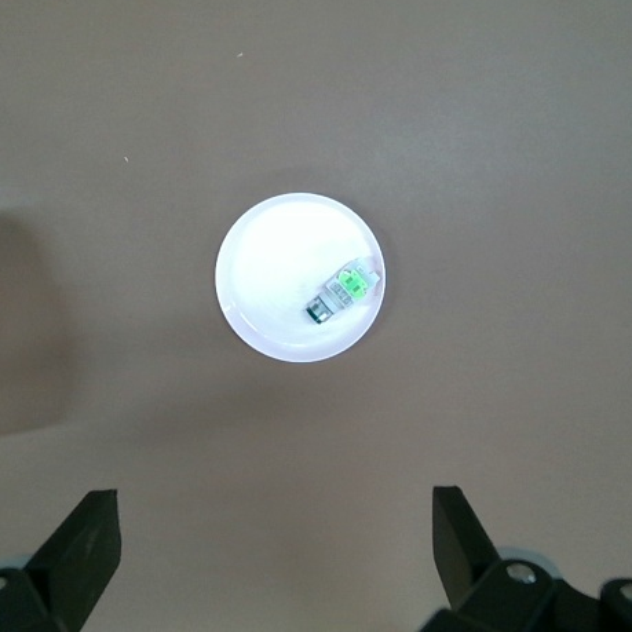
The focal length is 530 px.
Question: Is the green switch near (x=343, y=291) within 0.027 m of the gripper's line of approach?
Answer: no

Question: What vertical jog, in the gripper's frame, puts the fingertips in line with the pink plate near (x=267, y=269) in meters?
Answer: 0.048 m up

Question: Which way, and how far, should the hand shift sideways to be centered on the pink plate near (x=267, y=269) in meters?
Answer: 0.033 m left

